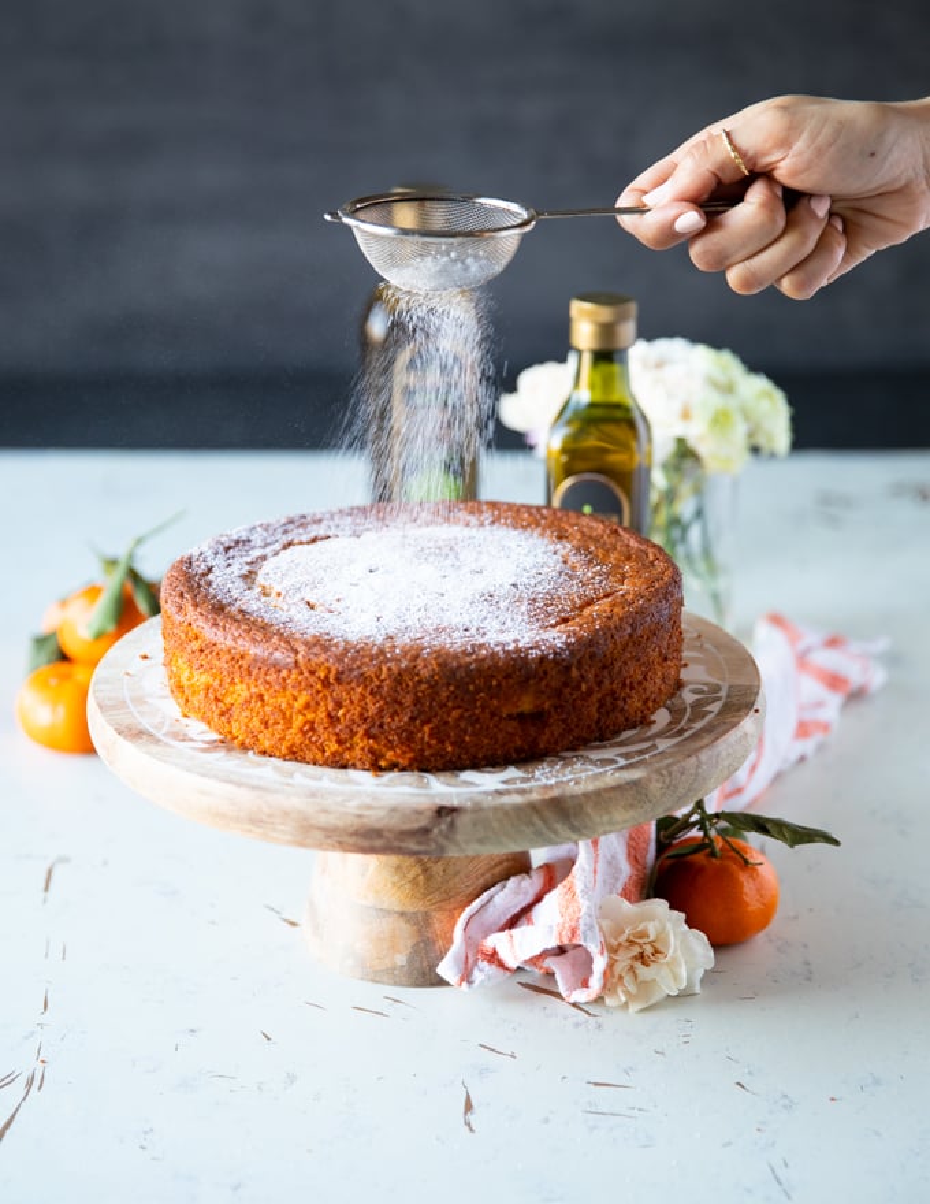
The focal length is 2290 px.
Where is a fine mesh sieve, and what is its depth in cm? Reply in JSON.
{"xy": [450, 236], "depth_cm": 102.6}
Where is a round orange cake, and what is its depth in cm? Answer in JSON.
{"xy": [424, 634], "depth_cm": 97.4}
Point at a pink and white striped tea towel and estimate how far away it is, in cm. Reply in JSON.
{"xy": [622, 861], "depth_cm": 102.7}
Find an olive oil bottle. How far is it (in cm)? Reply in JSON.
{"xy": [601, 419], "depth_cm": 125.6}
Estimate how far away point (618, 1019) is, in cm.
99.2
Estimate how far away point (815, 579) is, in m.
1.479
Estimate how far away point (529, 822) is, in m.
0.923
